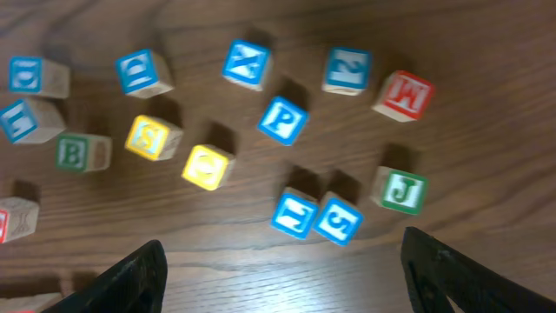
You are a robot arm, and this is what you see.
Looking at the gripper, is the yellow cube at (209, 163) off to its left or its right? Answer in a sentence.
Relative to my fingers, the yellow cube at (209, 163) is on my left.

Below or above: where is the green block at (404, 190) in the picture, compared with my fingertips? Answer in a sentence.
The green block at (404, 190) appears above the fingertips in the picture.

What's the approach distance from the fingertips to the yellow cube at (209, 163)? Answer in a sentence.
Looking down the gripper's axis, the fingertips are behind the yellow cube at (209, 163) by 5.3 inches.

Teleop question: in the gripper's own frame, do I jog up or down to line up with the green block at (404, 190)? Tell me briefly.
Move the gripper down.

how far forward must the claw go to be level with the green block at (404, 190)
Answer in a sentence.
Depth-wise, along the approach, the green block at (404, 190) lies in front of the fingers by 4.5 inches.

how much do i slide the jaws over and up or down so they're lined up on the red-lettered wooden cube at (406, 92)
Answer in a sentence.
To line the gripper up with the red-lettered wooden cube at (406, 92), it should move 3.9 inches to the right and 1.0 inches up.

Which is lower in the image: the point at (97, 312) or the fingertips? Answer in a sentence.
The point at (97, 312) is lower in the image.

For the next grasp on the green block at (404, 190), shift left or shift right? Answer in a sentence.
With respect to the fingers, the green block at (404, 190) is located on the right.

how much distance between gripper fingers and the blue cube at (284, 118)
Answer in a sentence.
Distance from the claw tips to the blue cube at (284, 118) is estimated at 5.6 inches.

